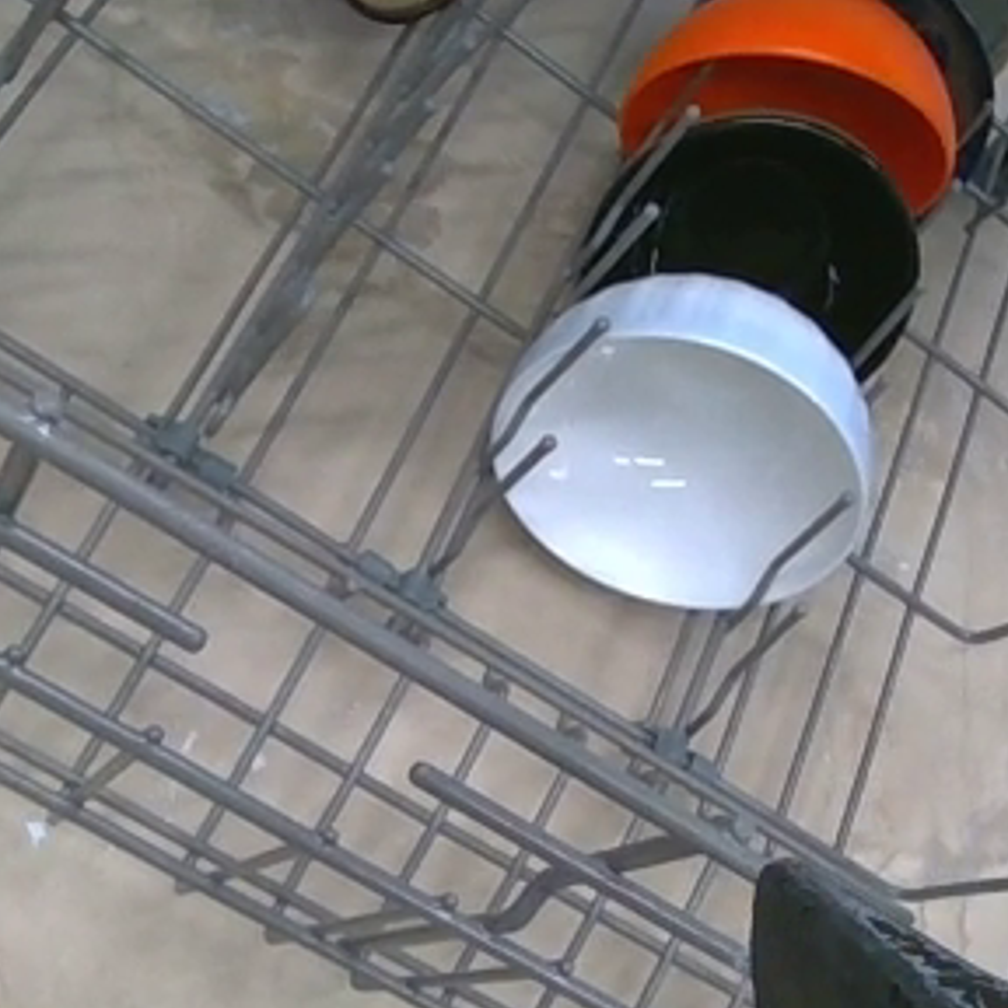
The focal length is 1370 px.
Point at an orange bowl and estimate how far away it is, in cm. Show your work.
Pixel: (796, 43)
Endpoints: (660, 44), (951, 104)
Span in the image = √((951 − 660)² + (104 − 44)²) = 297 px
True span ≈ 9.6 cm
Depth = focal length × true span / span in the image = 1370 × 9.6 / 297 = 44.3 cm
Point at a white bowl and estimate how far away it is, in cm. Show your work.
Pixel: (705, 425)
Endpoints: (502, 444), (869, 444)
Span in the image = 869 − 502 = 367 px
True span ≈ 11.5 cm
Depth = focal length × true span / span in the image = 1370 × 11.5 / 367 = 42.9 cm
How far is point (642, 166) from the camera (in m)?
0.46
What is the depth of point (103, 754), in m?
0.41
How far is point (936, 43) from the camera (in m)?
0.45
